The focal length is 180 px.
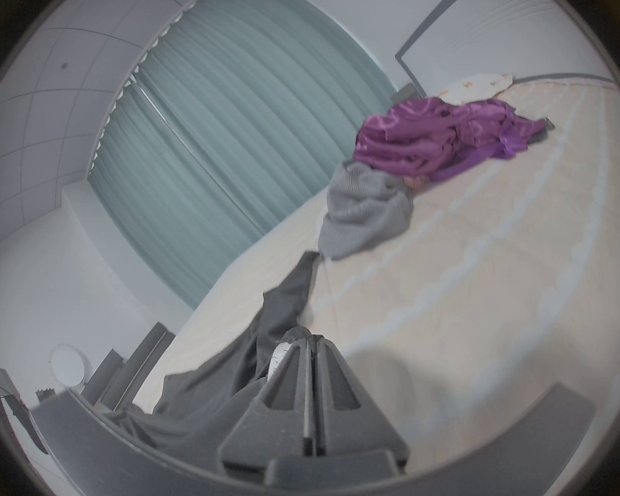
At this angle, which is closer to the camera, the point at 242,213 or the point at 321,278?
the point at 321,278

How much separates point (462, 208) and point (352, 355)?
7.80 inches

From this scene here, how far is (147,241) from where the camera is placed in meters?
1.715

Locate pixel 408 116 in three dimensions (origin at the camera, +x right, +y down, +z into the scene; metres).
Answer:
(0.144, -0.192, 0.200)

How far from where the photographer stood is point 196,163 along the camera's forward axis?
1.349 m

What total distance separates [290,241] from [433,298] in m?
0.489

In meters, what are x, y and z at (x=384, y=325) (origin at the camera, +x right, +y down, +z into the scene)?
(0.063, 0.065, 0.134)

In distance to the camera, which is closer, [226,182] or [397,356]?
[397,356]

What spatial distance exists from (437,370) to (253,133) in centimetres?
163.7

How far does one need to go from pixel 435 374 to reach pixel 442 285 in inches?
2.76

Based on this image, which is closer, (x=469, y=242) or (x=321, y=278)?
(x=469, y=242)

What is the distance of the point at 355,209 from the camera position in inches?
9.38

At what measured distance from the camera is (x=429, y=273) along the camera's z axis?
14.0cm

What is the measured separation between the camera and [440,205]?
0.197m

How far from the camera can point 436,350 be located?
0.294 feet

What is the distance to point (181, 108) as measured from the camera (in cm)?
111.4

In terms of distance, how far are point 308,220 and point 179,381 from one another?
2.025 ft

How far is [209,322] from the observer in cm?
48.3

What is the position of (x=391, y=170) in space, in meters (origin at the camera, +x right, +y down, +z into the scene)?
(0.115, -0.110, 0.224)

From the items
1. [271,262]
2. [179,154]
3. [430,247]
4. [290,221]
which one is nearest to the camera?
[430,247]

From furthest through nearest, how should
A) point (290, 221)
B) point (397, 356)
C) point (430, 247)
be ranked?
point (290, 221) > point (430, 247) > point (397, 356)

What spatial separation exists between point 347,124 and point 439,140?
131.2cm

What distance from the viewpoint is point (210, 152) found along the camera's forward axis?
130.9 cm
